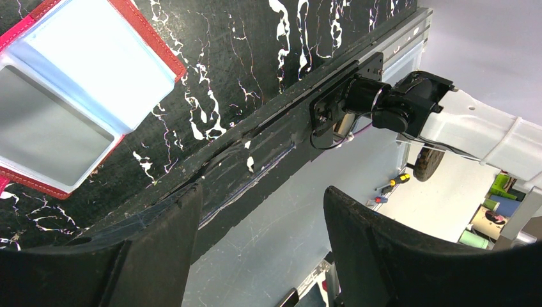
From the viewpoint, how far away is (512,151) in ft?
1.08

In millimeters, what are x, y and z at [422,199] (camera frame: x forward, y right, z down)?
(2737, 1565, 436)

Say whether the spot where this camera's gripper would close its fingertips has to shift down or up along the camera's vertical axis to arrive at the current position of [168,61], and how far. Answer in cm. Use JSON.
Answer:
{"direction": "up", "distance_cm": 10.4}

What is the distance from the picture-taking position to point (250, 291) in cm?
54.6

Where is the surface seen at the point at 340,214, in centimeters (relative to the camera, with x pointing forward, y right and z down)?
(11.4, 3.1, 2.4)

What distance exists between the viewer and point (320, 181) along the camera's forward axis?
21.94 inches

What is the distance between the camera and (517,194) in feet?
8.44

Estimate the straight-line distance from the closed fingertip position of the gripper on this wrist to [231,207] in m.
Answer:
0.26

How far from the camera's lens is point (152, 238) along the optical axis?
8.5 cm

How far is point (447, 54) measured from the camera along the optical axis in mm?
606

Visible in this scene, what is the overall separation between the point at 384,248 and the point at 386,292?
0.038ft

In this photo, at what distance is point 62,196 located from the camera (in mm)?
234

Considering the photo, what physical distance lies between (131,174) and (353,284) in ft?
0.79

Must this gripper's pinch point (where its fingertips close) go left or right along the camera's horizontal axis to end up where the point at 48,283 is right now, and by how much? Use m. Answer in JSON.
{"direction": "left", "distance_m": 0.037}

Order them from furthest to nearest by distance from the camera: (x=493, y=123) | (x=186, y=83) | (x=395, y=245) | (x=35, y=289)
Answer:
(x=493, y=123) > (x=186, y=83) > (x=395, y=245) > (x=35, y=289)

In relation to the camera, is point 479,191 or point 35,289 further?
point 479,191

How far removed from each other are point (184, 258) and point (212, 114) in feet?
0.70

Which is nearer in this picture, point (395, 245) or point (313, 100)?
point (395, 245)

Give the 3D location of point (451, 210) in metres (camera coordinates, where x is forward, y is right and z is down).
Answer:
(2.603, 1.767, 0.513)

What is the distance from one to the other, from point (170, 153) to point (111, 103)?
8.4cm

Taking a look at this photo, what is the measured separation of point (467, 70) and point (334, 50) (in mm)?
379

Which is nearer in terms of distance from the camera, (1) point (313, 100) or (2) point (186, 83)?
(2) point (186, 83)

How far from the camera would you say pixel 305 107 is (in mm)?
424

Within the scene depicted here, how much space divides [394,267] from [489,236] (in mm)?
3115

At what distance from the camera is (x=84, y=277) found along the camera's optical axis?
5.4cm

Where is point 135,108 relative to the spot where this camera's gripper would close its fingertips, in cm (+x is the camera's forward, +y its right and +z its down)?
(9.2, -11.2, -6.0)

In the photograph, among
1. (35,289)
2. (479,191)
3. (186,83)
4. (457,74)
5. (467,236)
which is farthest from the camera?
(479,191)
